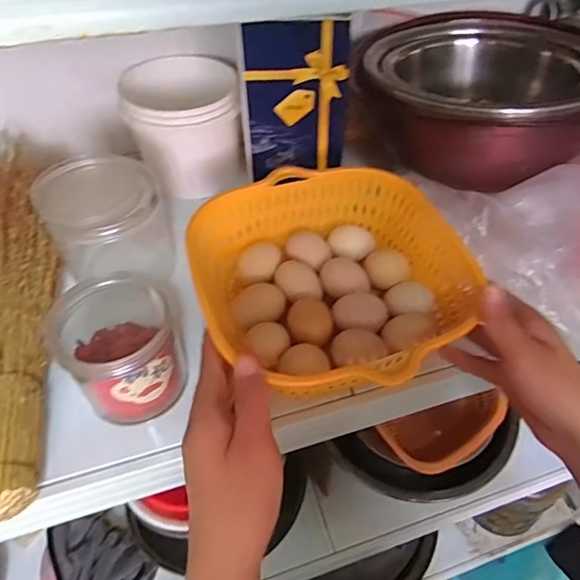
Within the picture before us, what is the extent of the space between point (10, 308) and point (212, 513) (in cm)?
25.6

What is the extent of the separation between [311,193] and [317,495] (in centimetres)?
52.7

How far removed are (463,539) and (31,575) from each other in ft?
3.112

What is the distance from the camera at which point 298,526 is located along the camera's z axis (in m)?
0.799

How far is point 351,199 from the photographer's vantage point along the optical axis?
51.6 cm

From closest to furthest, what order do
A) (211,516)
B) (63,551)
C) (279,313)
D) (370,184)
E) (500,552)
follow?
(211,516), (279,313), (370,184), (63,551), (500,552)

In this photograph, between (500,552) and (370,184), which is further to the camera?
(500,552)

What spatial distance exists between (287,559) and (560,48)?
0.772m

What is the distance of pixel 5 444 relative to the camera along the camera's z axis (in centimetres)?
37.1

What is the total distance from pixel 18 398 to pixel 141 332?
97 mm

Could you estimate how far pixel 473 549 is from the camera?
123.9cm

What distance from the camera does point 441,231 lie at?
44.7 centimetres

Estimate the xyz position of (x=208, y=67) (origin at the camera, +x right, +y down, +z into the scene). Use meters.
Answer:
(-0.087, -0.243, 0.557)

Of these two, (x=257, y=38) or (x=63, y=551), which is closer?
(x=257, y=38)

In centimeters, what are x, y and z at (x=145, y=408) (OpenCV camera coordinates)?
(-11.0, 9.1, 40.7)

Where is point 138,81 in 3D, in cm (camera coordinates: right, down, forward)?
(-15.6, -21.7, 53.9)

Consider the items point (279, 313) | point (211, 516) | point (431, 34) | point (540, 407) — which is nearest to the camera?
point (211, 516)

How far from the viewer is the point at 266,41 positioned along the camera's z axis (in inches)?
18.09

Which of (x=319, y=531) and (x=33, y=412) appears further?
(x=319, y=531)

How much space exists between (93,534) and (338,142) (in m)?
0.627

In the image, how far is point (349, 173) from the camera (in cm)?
50.2

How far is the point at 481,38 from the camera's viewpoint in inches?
21.66

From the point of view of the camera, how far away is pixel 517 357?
13.70 inches
